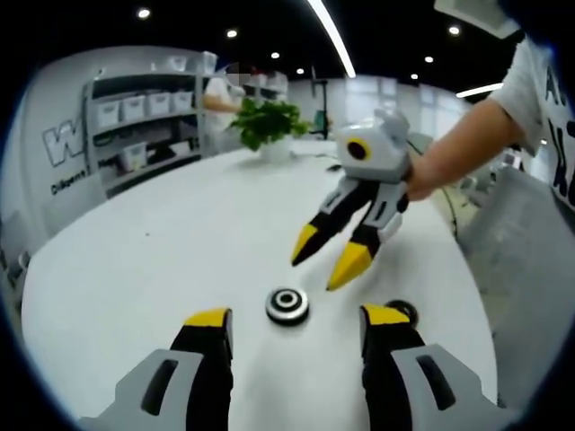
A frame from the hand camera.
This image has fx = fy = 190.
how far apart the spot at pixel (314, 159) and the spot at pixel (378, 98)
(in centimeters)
Just about 462.8 centimeters.
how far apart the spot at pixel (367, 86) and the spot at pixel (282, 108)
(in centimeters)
Just about 478.0 centimeters.
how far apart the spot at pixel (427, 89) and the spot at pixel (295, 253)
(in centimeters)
Just about 571.7 centimeters.
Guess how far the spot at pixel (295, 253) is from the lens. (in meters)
The spot at pixel (295, 253) sits about 0.205 meters away.
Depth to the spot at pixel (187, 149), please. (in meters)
About 2.165 meters from the camera.
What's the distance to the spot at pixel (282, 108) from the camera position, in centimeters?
Looks like 70.0 centimeters.
